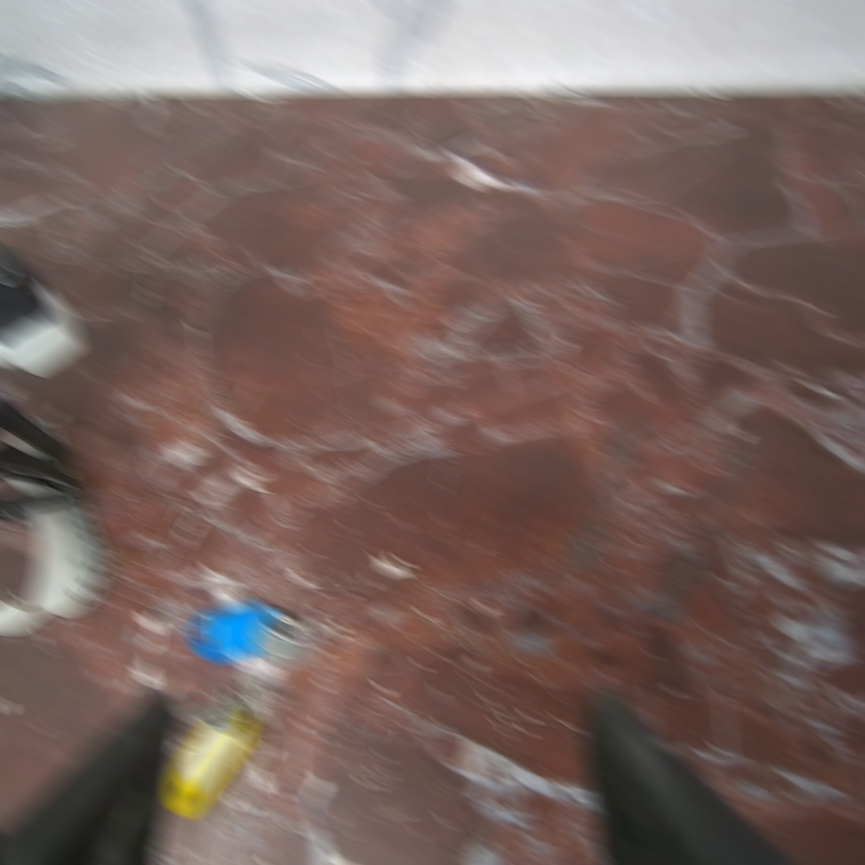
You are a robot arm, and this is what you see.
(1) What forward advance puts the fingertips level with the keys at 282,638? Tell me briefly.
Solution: Roughly 120 mm.
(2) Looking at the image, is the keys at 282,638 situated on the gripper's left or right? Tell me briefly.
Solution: Easy: left.
